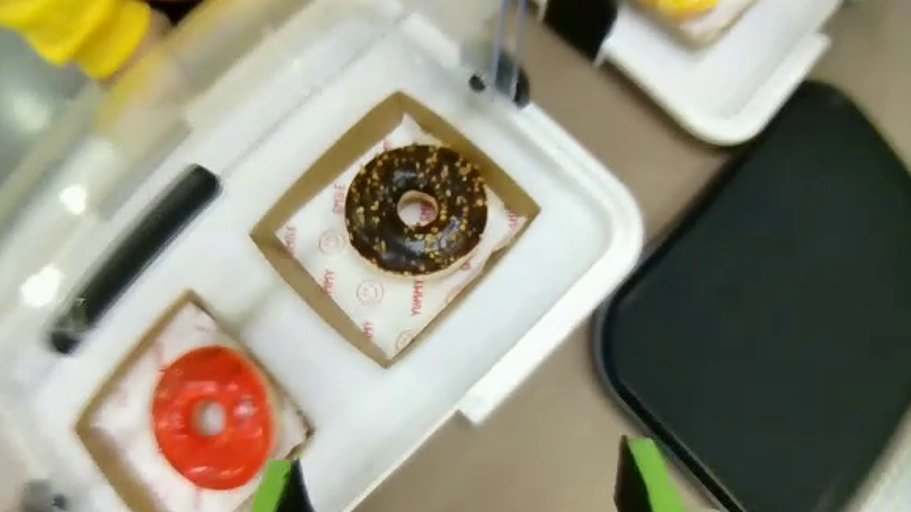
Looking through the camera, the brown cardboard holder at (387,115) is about 37.5 cm away.
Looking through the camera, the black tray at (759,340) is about 36.4 cm away.
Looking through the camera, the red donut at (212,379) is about 33.6 cm away.
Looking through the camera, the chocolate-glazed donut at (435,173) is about 35.3 cm away.
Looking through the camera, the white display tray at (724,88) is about 38.2 cm away.
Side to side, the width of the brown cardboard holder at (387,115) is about 15.1 cm.
